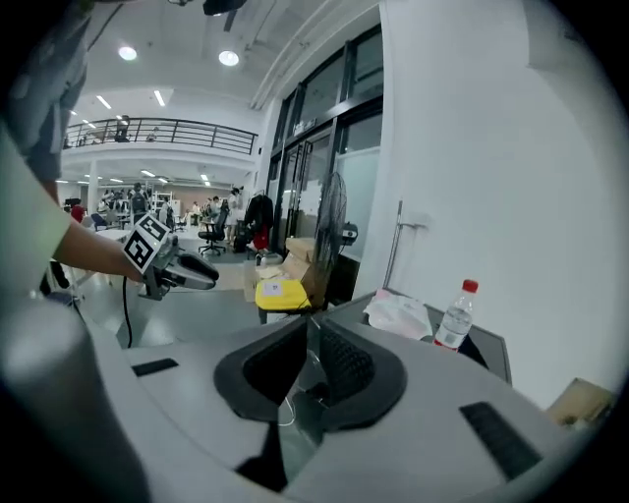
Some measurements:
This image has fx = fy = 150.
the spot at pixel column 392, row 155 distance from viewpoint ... 0.893 meters
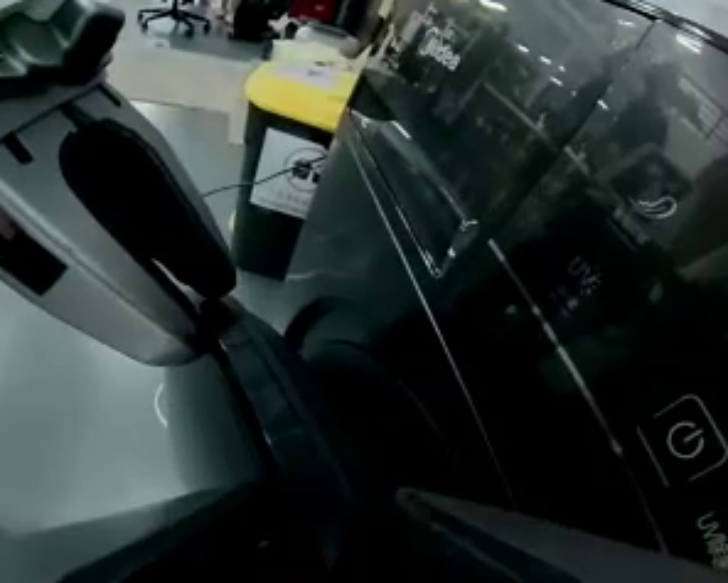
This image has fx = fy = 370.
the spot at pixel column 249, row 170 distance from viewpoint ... 0.890 meters
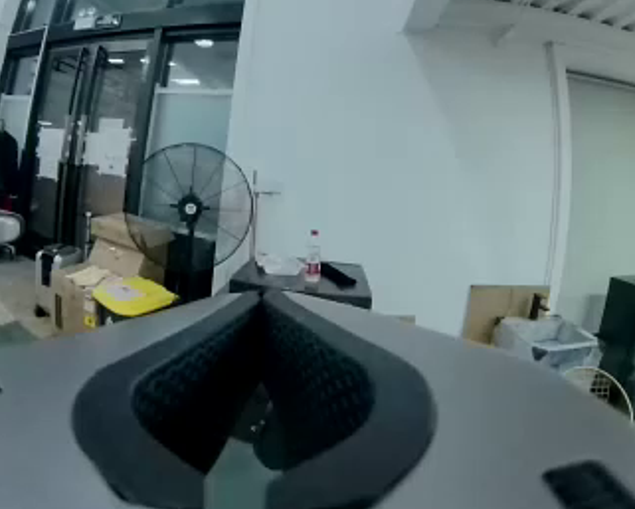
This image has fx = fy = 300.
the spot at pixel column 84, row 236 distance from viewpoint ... 2.472 meters
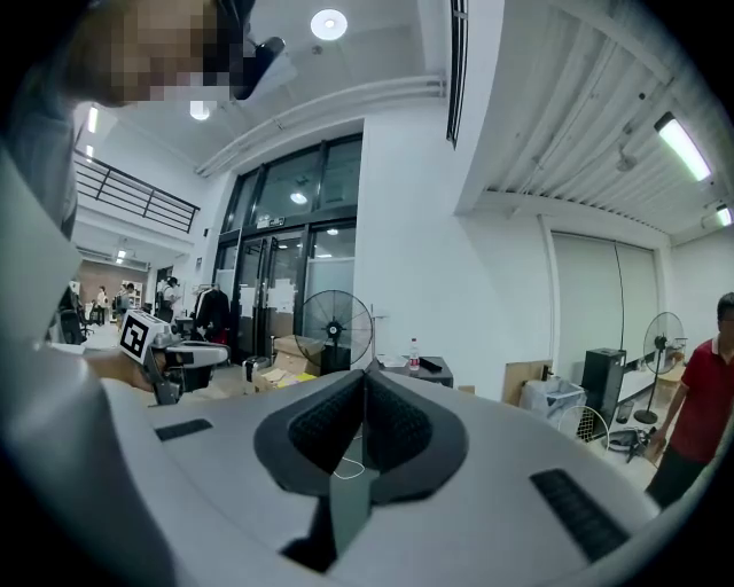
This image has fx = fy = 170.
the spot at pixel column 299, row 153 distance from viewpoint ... 3.047 meters
